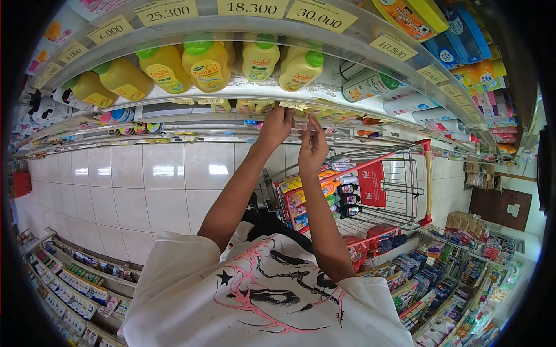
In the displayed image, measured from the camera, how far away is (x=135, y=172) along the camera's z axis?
123.7 cm

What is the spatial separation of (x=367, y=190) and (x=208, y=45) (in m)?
0.991

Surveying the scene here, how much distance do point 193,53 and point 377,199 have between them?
100.3cm

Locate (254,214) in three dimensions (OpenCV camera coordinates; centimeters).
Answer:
(-19.8, 34.6, 134.6)

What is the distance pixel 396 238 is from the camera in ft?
5.412

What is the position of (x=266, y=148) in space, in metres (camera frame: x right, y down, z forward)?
(-0.032, -0.050, 0.392)

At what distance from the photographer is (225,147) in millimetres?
1409

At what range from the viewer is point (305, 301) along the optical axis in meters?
0.236

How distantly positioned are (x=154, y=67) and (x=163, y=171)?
4.524 feet

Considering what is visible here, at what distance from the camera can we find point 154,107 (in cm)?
44.1

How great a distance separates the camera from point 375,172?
83.9cm

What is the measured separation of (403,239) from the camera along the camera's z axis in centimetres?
167.8

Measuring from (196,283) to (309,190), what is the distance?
1.024 ft

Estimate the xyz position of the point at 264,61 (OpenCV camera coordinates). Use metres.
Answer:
(-0.023, -0.155, 0.218)

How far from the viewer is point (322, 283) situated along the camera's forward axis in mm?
277

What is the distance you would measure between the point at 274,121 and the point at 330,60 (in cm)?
19.5

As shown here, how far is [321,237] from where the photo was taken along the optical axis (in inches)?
14.73
